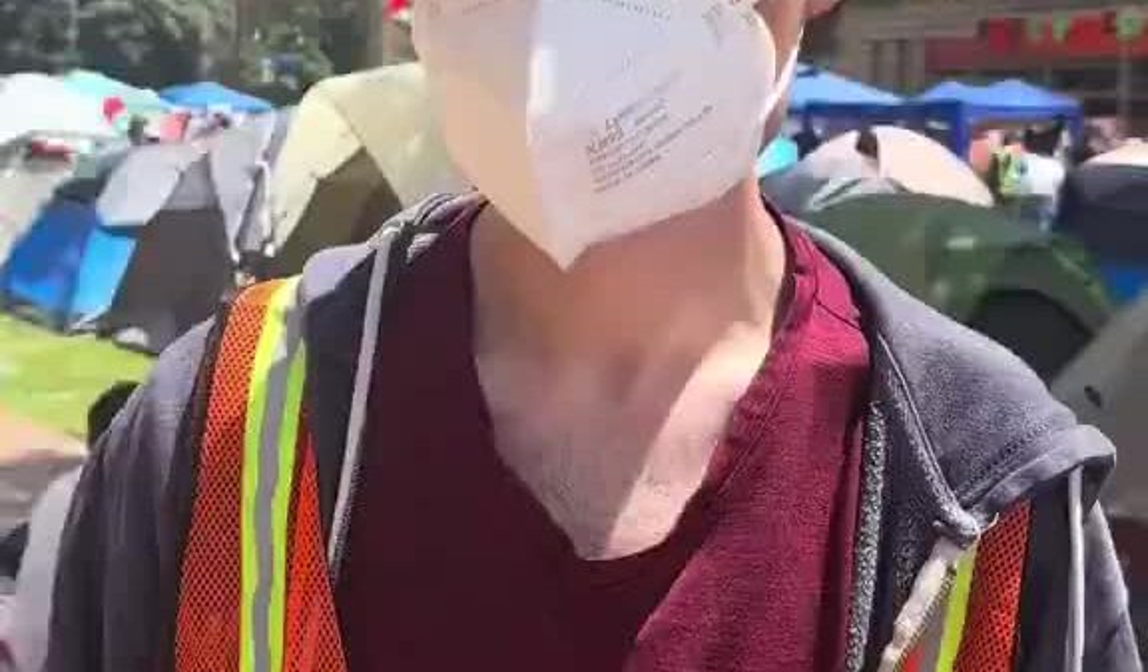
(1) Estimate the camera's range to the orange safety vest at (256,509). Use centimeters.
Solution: 136.1 cm.
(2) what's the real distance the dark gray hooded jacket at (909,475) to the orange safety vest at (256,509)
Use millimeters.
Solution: 304 mm.
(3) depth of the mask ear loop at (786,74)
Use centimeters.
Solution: 149.1 cm.
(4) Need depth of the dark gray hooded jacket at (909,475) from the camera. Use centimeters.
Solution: 139.5 cm.
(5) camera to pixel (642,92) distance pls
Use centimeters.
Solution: 141.6 cm.
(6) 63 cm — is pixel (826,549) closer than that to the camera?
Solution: No.
